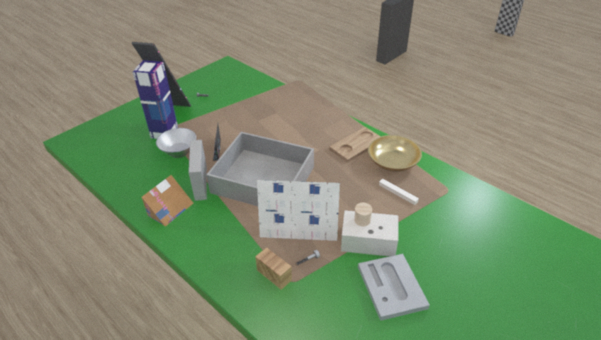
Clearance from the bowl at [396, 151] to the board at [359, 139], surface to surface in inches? 0.5in
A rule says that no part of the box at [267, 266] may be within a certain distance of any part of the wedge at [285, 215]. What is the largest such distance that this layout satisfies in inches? 2.1in
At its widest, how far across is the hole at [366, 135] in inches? 1.1in
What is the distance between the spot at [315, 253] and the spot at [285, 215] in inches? 3.3in
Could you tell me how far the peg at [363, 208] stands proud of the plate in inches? 1.1in
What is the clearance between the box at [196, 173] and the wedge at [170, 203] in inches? 0.2in
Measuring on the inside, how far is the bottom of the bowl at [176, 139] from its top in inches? 1.1in
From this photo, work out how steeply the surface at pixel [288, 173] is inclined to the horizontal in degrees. 0°
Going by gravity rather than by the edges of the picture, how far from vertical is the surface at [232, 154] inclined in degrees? 0°
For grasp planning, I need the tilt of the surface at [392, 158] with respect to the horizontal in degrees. 0°
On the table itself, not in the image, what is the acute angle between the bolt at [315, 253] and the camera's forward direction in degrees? 60°
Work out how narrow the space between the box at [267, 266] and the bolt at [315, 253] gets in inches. 1.0in
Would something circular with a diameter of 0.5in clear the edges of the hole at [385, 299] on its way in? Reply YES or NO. NO
